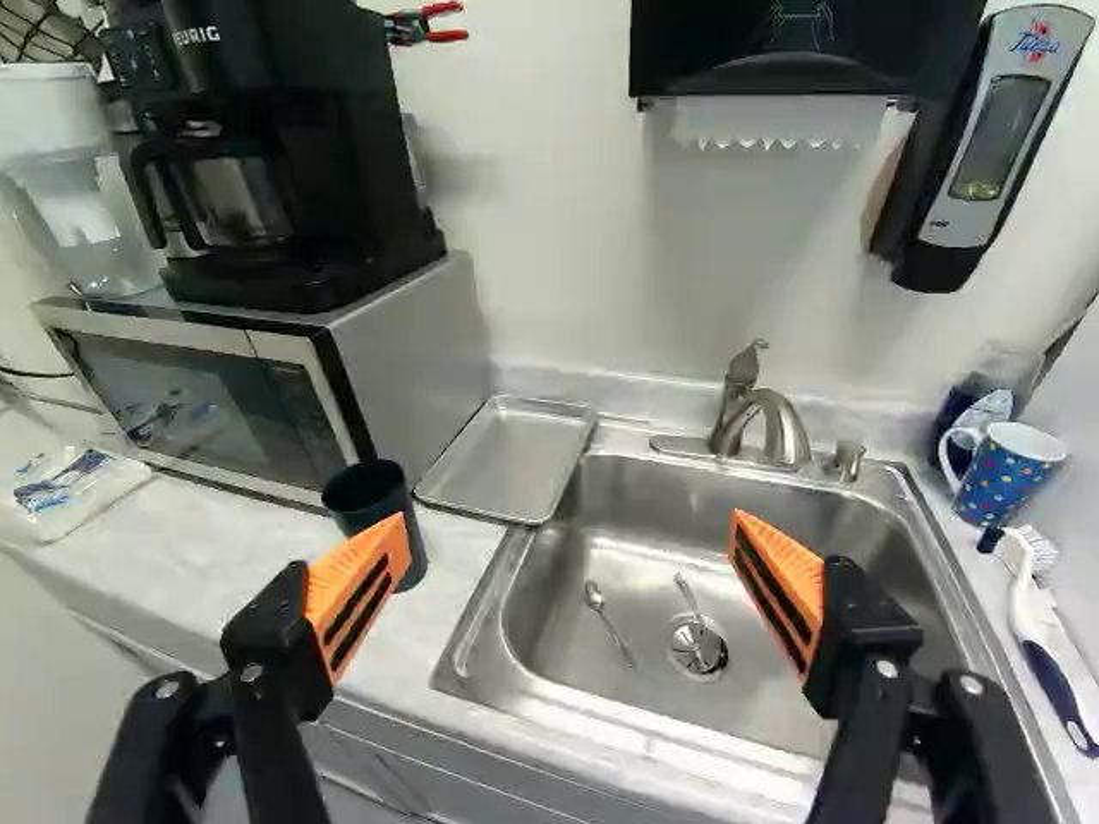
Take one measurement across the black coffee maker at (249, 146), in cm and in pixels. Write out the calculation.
Physical size ≈ 31.8 cm
Opposite edges: (128, 179), (399, 107)
Apparent size = √((399 - 128)² + (179 - 107)²) = 280 px
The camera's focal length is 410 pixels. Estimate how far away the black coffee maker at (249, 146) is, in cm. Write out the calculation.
Distance = focal length × physical size / apparent size = 410 × 31.8 / 280 = 46.6 cm
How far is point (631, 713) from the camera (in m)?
0.427
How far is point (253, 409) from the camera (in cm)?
52.9
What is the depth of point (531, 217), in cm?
71.2
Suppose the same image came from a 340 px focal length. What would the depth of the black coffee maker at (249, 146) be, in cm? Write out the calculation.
Distance = focal length × physical size / apparent size = 340 × 31.8 / 280 = 38.6 cm
